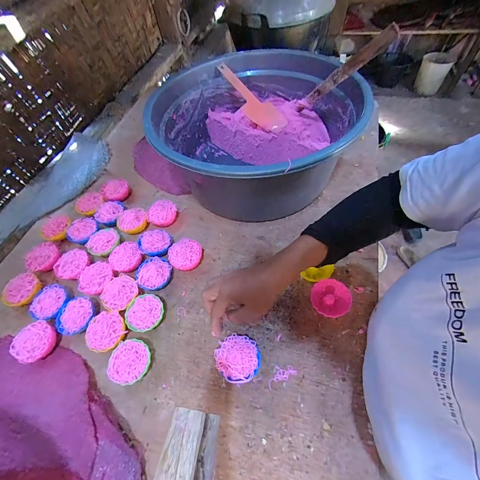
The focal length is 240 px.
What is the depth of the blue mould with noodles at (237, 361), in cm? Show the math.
Opposite edges: (237, 333), (237, 384)
Real span ≈ 7.6 cm
Span in pixels = 384 - 333 = 51 px
Distance = focal length × real span / span in pixels = 240 × 7.6 / 51 = 35.8 cm
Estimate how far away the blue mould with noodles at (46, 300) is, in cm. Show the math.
Opposite edges: (60, 285), (35, 319)
Real span ≈ 7.7 cm
Span in pixels = √((60 - 35)² + (319 - 285)²) = 42 px
Distance = focal length × real span / span in pixels = 240 × 7.7 / 42 = 44.0 cm
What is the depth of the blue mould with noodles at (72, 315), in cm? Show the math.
Opposite edges: (56, 315), (94, 315)
Real span ≈ 6.6 cm
Span in pixels = 94 - 56 = 38 px
Distance = focal length × real span / span in pixels = 240 × 6.6 / 38 = 41.7 cm
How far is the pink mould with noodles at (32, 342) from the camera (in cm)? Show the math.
Opposite edges: (16, 360), (52, 325)
Real span ≈ 8.2 cm
Span in pixels = √((52 - 16)² + (360 - 325)²) = 50 px
Distance = focal length × real span / span in pixels = 240 × 8.2 / 50 = 39.4 cm
